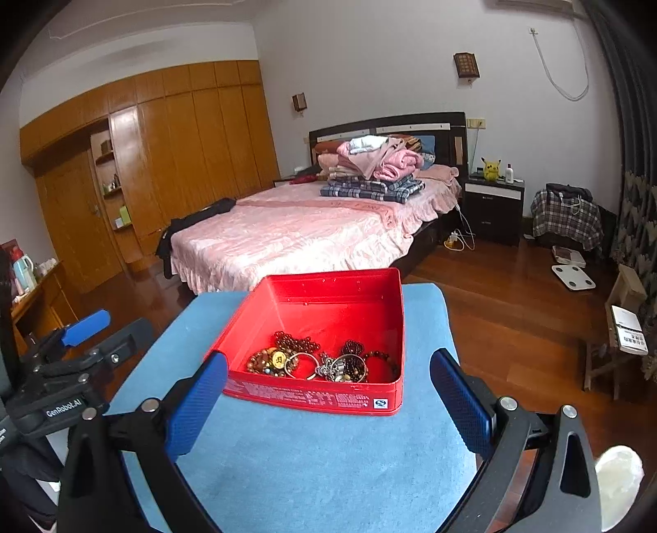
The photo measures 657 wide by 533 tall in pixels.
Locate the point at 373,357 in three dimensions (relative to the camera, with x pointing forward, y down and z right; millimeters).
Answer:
(326, 123, 61)

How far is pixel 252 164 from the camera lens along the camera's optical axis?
3342 millimetres

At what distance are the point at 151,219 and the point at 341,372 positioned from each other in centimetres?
314.2

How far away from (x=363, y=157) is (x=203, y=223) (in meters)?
1.149

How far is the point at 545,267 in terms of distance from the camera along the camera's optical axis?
1.230 m

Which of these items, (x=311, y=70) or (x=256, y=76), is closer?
(x=311, y=70)

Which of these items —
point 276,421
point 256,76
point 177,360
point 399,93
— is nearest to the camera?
point 276,421

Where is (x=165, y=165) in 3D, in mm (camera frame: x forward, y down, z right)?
(2429, -1264, -1981)

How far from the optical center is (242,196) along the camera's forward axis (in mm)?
3364

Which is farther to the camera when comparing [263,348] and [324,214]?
[324,214]

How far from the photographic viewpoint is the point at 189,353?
0.386 m

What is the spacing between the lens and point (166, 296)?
1.919 meters

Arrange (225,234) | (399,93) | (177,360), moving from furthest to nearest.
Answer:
(399,93), (225,234), (177,360)

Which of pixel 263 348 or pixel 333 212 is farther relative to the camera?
pixel 333 212

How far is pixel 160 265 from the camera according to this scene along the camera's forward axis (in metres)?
2.631

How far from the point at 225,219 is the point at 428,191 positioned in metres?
1.340

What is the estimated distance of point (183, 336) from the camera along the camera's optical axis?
0.435m

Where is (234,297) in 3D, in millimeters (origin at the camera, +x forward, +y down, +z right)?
(548, 70, -216)

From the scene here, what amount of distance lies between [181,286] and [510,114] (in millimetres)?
3252

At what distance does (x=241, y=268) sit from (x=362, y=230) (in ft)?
1.738

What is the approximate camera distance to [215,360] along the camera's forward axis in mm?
95

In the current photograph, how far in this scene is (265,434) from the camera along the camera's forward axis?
9.51 inches

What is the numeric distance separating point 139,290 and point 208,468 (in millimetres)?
2691
